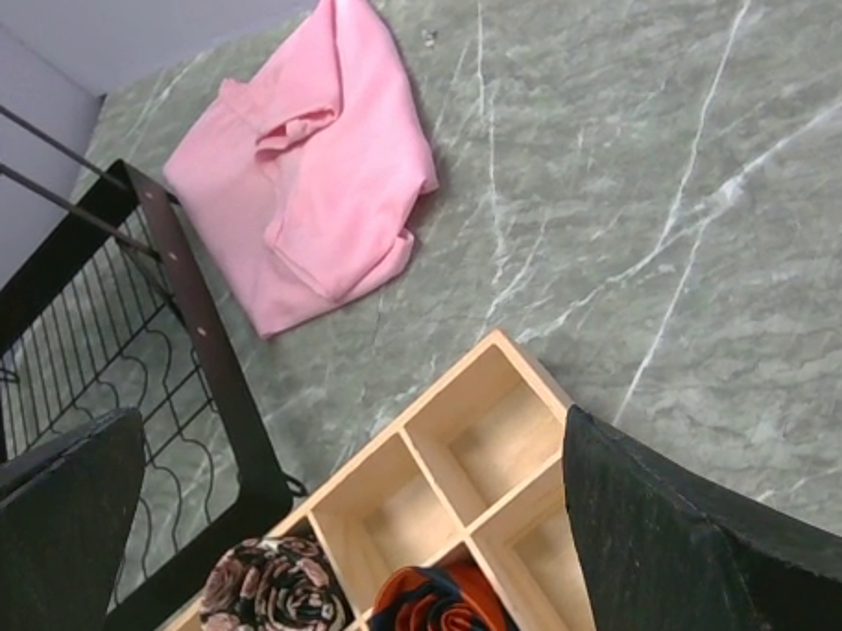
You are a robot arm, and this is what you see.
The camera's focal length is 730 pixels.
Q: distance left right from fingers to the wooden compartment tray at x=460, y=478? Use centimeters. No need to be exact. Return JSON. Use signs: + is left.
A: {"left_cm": -5}
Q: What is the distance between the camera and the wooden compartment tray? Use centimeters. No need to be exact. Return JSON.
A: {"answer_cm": 42}
